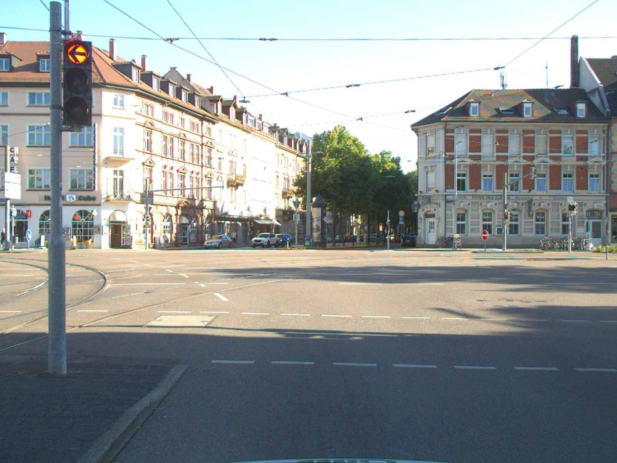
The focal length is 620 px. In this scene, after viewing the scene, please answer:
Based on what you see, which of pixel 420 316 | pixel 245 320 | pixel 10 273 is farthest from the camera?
pixel 10 273

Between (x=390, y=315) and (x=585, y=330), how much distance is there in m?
3.10

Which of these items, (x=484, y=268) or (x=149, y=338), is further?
(x=484, y=268)

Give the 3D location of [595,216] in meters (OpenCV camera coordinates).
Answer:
(26.94, -1.37, 58.21)

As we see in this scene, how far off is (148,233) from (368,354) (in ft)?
173

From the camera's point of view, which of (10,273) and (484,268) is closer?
(10,273)

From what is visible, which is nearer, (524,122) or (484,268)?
(484,268)

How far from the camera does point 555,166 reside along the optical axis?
57.9 metres

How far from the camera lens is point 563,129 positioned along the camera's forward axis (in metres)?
57.9

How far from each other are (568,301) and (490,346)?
5817 mm

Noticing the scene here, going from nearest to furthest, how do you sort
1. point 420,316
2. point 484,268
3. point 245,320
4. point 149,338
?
point 149,338 → point 245,320 → point 420,316 → point 484,268

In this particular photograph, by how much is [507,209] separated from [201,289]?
48.2 meters

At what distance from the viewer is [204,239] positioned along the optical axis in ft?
241

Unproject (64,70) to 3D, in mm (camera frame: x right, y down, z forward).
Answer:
(-2373, -1500, 6081)

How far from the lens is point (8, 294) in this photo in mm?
13562

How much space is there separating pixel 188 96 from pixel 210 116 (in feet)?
11.4

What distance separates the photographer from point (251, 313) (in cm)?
1069

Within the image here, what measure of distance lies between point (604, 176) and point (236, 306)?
5495 centimetres

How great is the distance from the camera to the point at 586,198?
57772mm

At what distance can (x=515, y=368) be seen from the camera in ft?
22.7

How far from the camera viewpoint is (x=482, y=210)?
2280 inches

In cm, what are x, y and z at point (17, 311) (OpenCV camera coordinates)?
(-506, 132, 1089)

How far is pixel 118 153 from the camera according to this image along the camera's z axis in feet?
190
